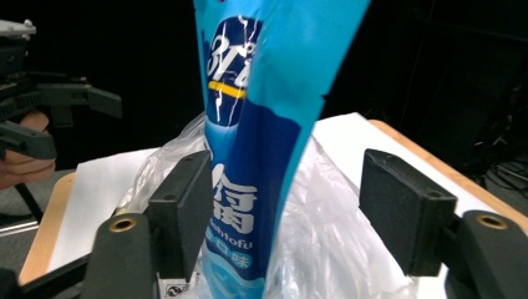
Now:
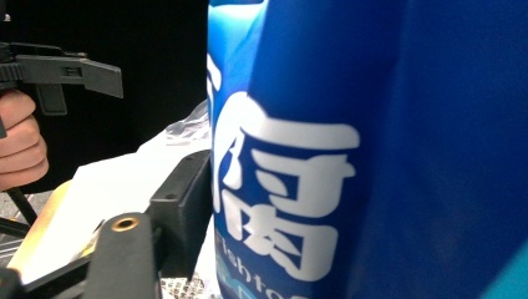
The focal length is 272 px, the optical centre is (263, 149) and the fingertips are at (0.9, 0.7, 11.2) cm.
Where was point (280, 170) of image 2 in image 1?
[233, 196]
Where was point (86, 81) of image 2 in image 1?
[91, 103]
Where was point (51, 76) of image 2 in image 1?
[63, 100]
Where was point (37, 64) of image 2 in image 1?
[53, 91]
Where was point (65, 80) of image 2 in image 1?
[73, 102]
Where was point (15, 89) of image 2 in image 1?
[35, 109]
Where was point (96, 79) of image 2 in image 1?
[100, 103]
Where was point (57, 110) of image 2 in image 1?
[65, 123]
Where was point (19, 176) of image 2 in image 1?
[37, 175]
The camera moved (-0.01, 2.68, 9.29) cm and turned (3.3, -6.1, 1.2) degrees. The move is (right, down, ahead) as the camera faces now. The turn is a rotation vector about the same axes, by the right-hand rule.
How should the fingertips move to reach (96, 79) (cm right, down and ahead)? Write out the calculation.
Match in image 1: (100, 103)
Lens distortion: small
Without the rotation = (100, 103) rotated by (-3.3, 6.1, -1.2) degrees = (137, 124)
Parallax in y = 124 - 79 = 45 px
Pixels from centre = 124 - 149 = -25 px
Depth = (focal length * move down - pixels from centre * move ahead) / parallax = (272 * 2.68 - (-25) * 9.29) / 45 = (728.96 - (-232.25)) / 45 = 961.21 / 45 = 21.4 cm
Right of the camera: about -13.3 cm
Down from the camera: about -5.6 cm
From the fingertips = (right, down, depth) - fingertips = (-13.3, -5.6, 21.4) - (0.9, 0.7, 11.2) = (-14.2, -6.3, 10.2) cm
Between the fingers? no
